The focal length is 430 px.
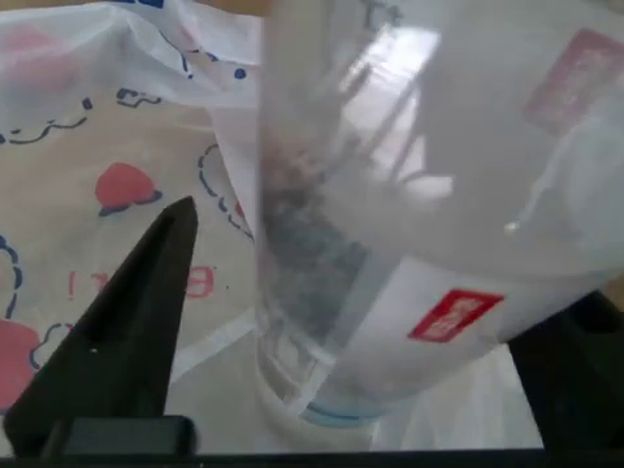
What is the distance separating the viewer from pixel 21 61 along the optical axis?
0.468 ft

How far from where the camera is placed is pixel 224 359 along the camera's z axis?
0.545ft

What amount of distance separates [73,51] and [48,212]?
0.074 meters

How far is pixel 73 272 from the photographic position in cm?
17.8

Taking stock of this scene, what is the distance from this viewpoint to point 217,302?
178mm

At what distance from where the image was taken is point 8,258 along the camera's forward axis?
0.175 meters

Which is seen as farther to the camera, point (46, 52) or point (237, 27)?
point (237, 27)

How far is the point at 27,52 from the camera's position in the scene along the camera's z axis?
143mm

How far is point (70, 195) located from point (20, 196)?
20mm

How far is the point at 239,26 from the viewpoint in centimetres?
19.1

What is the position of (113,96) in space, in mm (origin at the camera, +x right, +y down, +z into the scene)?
(-90, -62, 187)

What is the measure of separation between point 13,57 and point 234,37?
8.8 centimetres

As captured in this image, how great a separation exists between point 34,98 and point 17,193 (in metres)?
0.051

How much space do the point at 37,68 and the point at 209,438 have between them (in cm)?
14.7

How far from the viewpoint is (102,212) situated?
19.4 cm

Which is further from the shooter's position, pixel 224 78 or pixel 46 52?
pixel 224 78

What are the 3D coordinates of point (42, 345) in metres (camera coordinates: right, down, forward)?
(-0.106, 0.044, 0.162)

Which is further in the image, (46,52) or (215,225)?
(215,225)

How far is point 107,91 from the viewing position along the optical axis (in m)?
0.178

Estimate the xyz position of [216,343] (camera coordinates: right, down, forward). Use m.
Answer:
(-0.039, 0.044, 0.169)

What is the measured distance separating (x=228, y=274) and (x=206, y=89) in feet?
0.285
